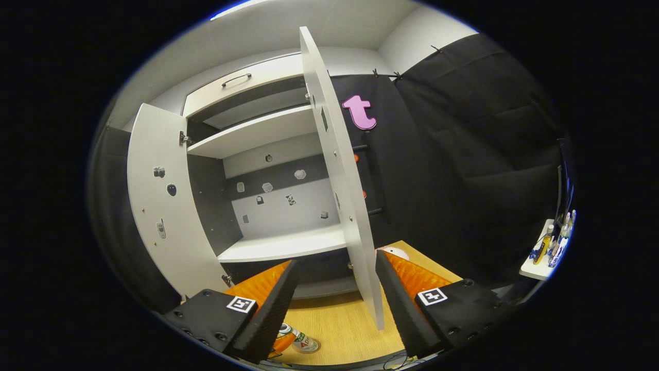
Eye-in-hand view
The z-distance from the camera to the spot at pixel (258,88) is 41.7 centimetres.
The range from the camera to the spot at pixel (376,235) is 103.6 centimetres.
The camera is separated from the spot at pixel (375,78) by 93.9 centimetres.
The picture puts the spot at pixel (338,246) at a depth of 48.6 centimetres.
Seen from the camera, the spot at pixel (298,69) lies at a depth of 40.1 centimetres.
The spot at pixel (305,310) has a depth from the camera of 53.6 centimetres.
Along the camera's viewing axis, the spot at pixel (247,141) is 55.0 centimetres out.
